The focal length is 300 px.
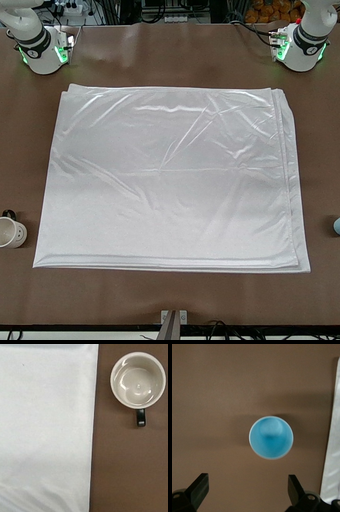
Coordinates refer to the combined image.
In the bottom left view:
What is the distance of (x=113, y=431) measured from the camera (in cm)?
57.9

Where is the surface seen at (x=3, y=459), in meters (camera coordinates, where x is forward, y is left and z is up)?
(0.603, 0.153, -0.062)

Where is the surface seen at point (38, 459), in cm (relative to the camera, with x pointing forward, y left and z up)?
(59.5, 8.7, -6.1)

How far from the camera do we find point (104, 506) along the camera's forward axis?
1.916 ft

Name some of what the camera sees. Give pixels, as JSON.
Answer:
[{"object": "mug", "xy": [139, 382]}]

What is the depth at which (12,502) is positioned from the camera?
0.599m

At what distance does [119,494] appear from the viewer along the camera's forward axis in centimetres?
57.8

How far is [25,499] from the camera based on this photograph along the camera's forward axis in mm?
597

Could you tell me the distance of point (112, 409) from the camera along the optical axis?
578mm

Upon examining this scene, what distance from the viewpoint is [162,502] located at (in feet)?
1.844

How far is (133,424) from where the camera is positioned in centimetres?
57.3
